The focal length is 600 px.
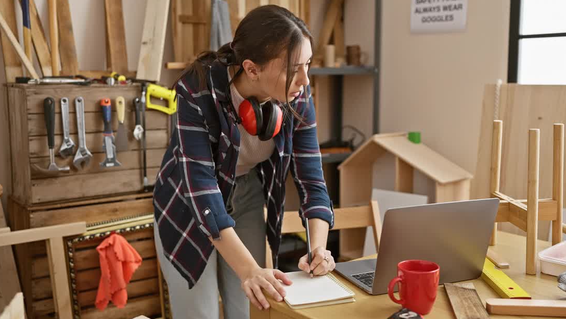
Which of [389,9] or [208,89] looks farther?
[389,9]

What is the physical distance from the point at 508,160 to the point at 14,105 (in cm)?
210

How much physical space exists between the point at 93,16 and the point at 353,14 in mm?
1537

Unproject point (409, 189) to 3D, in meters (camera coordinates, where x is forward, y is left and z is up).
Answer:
(3.13, -0.67, -0.16)

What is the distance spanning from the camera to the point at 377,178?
11.1ft

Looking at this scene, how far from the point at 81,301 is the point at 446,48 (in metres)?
2.14

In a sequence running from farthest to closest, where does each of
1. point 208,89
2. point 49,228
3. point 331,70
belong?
point 331,70 > point 49,228 > point 208,89

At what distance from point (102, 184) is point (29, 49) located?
70cm

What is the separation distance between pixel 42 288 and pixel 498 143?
1923 mm

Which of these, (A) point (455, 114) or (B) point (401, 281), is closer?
(B) point (401, 281)

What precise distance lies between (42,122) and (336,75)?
73.4 inches

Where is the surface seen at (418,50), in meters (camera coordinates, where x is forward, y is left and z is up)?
(3.25, -0.74, 0.59)

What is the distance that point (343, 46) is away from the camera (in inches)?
145

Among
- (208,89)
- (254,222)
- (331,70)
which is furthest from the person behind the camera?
(331,70)

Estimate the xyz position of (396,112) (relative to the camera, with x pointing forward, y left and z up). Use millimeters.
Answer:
(3423, -656, 272)

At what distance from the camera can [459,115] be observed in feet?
10.0

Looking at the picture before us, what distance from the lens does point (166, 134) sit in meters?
2.73

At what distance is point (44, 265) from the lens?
2.53m

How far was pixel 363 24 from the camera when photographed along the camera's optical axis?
3580 millimetres

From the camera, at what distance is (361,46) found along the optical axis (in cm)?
361

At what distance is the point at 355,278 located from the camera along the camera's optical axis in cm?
138

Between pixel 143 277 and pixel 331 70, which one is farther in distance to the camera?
pixel 331 70

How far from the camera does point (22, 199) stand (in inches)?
101
